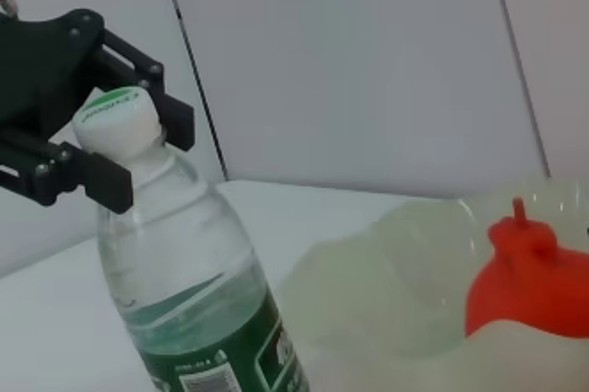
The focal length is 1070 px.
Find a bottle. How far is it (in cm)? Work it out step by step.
Location: (188, 286)
Opposite edges: (124, 320), (257, 263)
Size in pixels = √((257 − 124)² + (320 − 263)²) = 145 px
Actual size ≈ 6.3 cm
Distance = focal length × actual size ÷ size in pixels = 1070 × 6.3 ÷ 145 = 46.5 cm
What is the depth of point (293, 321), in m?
0.56
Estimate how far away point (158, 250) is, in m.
0.45
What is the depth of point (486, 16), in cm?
76.2
